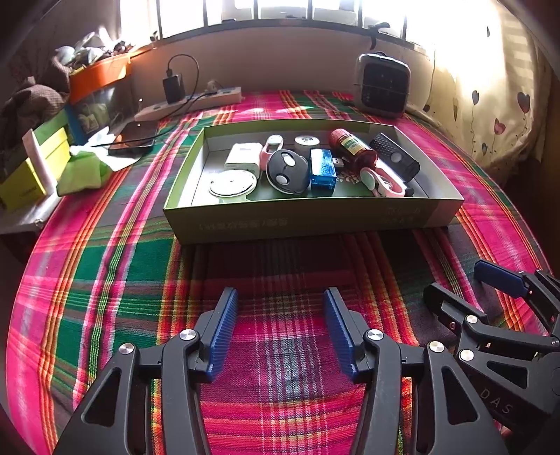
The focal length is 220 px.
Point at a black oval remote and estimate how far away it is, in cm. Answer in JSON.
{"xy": [287, 172], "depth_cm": 17.6}
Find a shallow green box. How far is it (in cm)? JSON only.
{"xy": [308, 219], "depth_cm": 14.0}
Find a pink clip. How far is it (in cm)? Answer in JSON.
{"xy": [383, 181], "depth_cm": 17.1}
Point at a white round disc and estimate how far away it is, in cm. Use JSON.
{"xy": [231, 182], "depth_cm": 14.2}
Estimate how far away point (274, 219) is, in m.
0.14
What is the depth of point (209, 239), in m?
0.15
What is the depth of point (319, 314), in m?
0.12
